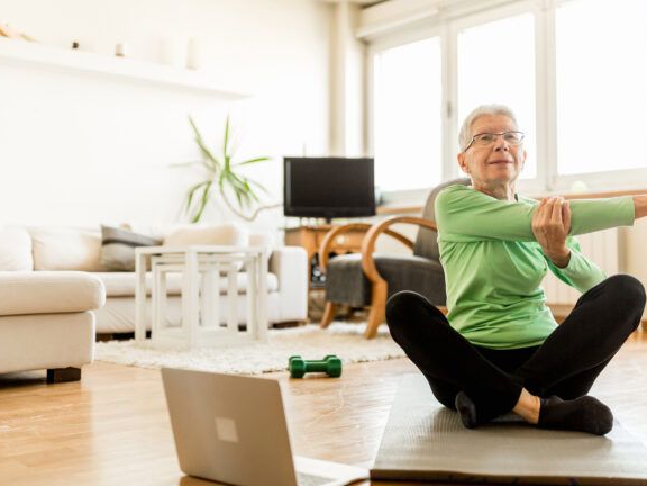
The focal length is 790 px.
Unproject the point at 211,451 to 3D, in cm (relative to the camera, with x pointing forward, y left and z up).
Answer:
(134, 19, -36)

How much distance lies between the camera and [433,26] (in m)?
6.11

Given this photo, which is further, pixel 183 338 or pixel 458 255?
pixel 183 338

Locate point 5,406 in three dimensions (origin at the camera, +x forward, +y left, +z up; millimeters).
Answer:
(2187, 881, -452)

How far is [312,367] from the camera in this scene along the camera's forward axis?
272cm

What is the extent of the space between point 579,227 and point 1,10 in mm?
4268

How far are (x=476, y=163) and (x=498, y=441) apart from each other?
636mm

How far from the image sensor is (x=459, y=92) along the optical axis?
19.4 ft

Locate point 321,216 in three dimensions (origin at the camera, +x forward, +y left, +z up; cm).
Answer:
(564, 1, 19)

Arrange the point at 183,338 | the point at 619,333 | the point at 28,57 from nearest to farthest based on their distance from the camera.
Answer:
the point at 619,333
the point at 183,338
the point at 28,57

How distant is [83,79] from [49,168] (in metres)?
0.63

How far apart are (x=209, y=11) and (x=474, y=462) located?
4.99 meters

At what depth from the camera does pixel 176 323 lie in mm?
4383

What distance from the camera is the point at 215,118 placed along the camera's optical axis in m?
5.80

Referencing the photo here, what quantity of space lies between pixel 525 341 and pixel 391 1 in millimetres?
5012

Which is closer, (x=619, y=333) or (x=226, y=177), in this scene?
(x=619, y=333)

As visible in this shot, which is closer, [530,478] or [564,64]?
[530,478]

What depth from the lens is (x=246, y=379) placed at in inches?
47.4

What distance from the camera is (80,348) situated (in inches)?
106

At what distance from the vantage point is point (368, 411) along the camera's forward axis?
81.0 inches

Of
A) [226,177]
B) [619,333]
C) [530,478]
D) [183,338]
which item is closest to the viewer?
[530,478]

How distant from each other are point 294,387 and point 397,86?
14.3ft

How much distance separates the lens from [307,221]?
6209mm
